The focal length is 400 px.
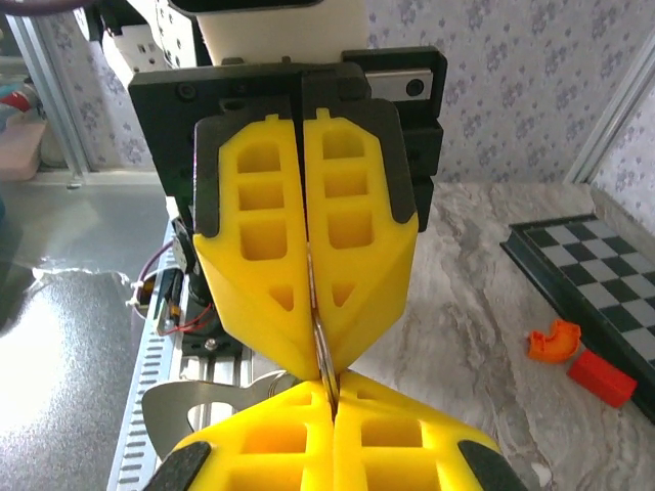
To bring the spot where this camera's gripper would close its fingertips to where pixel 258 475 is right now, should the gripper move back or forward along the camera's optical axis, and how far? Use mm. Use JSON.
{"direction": "back", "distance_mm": 34}

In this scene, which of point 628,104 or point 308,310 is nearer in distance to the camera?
point 308,310

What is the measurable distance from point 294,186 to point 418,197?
2.80 inches

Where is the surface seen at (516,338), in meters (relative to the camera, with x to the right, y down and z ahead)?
(0.248, 0.122, 0.527)

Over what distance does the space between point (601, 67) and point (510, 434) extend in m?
0.690

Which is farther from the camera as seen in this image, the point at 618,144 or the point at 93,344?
the point at 618,144

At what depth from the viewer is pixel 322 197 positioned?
0.313 ft

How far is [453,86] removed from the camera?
71.8 centimetres

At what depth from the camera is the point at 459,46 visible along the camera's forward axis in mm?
671

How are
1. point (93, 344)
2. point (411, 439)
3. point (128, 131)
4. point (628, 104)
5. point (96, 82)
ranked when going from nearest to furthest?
point (411, 439) → point (93, 344) → point (96, 82) → point (128, 131) → point (628, 104)

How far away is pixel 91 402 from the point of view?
417mm

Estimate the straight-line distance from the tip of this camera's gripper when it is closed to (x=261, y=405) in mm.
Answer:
22

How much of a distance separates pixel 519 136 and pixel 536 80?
4.51 inches

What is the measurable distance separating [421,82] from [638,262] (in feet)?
2.125

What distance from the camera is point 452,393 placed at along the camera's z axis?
18.20 inches

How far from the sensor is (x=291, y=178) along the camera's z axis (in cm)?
9.8

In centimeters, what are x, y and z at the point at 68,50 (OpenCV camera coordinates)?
(-39.4, -29.5, 59.7)

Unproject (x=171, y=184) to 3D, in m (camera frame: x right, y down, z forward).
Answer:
(-0.056, -0.022, 0.141)

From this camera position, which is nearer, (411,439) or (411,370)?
(411,439)

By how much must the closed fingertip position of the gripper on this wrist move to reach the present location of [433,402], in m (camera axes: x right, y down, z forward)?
(0.117, 0.142, 0.358)

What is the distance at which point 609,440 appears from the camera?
43.6cm

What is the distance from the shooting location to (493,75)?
2.345 ft

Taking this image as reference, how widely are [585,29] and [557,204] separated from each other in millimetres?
307

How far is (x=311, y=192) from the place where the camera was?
0.096 m

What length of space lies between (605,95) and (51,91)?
98.5 cm

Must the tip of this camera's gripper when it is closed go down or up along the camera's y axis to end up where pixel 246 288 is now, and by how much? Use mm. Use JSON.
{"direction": "up", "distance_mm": 26}

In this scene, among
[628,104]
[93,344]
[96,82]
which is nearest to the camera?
[93,344]
